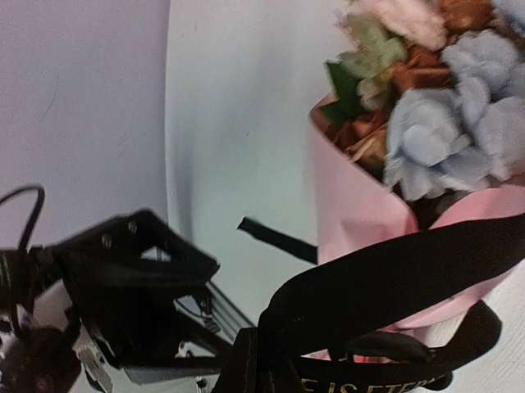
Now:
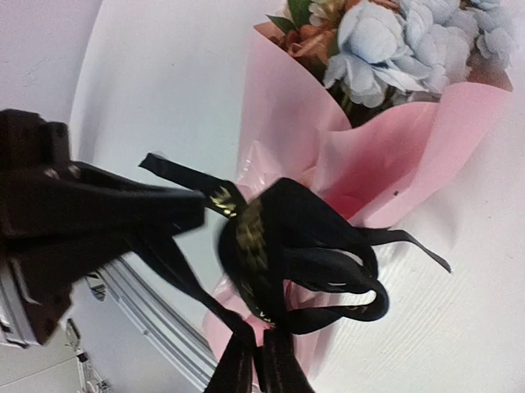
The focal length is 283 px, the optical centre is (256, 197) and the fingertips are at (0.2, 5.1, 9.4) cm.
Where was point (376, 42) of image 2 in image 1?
[426, 149]
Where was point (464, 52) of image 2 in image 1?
[523, 132]
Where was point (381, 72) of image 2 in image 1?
[436, 177]
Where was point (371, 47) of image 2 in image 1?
[422, 154]
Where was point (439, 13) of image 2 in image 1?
[493, 80]
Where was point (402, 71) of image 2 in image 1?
[457, 173]
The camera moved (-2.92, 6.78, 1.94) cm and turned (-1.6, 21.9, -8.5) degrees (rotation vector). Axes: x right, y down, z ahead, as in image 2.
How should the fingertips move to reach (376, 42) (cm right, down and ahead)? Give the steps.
In image 1: (426, 149)
Lens distortion: too large to triangulate
Estimated depth: about 13.4 cm
Right of the camera: about 6.8 cm
Down from the camera: about -8.8 cm
Offset = (right, down, depth) - fingertips = (6.8, -8.8, 13.4) - (0.2, 5.1, 9.4) = (6.6, -13.9, 4.0) cm
Between the fingers? no
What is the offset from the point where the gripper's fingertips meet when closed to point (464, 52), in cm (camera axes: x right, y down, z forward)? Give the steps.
In image 1: (523, 132)
Lens distortion: too large to triangulate
Estimated depth: about 12.1 cm
Right of the camera: about 12.4 cm
Down from the camera: about -8.6 cm
Offset = (right, down, depth) - fingertips = (12.4, -8.6, 12.1) - (0.2, 5.1, 9.4) = (12.2, -13.7, 2.7) cm
Between the fingers? no
